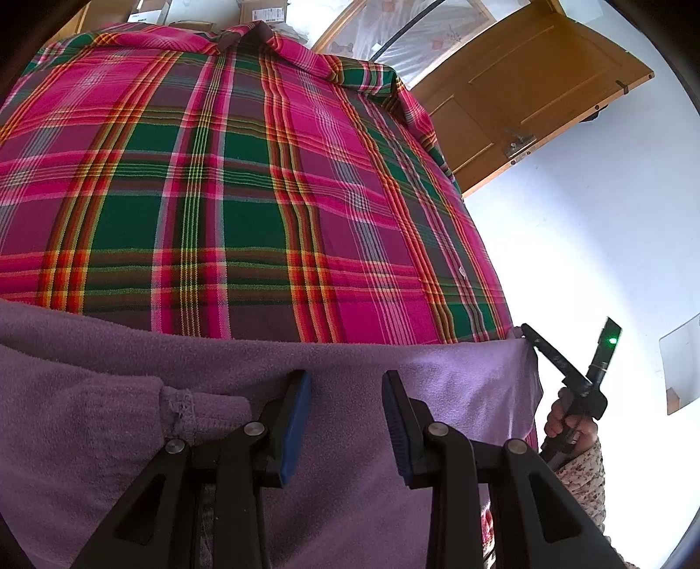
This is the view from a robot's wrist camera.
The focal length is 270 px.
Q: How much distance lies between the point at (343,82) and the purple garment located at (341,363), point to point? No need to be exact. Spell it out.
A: Forty-five centimetres
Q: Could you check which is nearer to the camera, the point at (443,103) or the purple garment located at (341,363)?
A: The purple garment located at (341,363)
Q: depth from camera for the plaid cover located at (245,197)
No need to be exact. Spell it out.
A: Fifteen centimetres
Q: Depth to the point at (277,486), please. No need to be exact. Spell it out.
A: Six centimetres
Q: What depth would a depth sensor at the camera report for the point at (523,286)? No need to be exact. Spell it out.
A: One hundred eighteen centimetres
